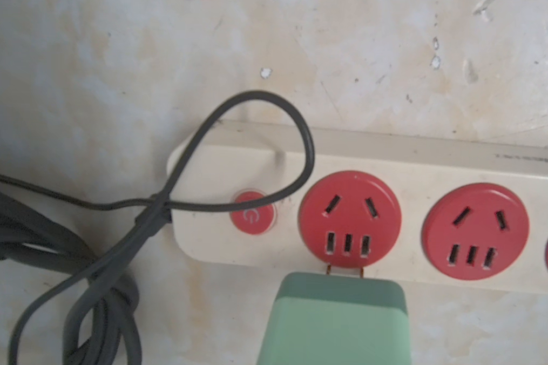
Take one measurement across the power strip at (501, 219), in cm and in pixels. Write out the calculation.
Real size ≈ 5.2 cm
Endpoints: (496, 289), (508, 146)
Size in the image = √((508 − 496)² + (289 − 146)²) = 144 px
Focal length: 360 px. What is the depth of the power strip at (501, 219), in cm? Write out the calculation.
Distance = focal length × real size ÷ size in the image = 360 × 5.2 ÷ 144 = 13.0 cm
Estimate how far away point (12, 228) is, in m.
0.146
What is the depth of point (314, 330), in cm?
9.6
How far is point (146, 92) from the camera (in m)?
0.143
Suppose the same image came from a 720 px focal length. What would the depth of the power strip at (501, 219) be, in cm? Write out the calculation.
Distance = focal length × real size ÷ size in the image = 720 × 5.2 ÷ 144 = 26.0 cm
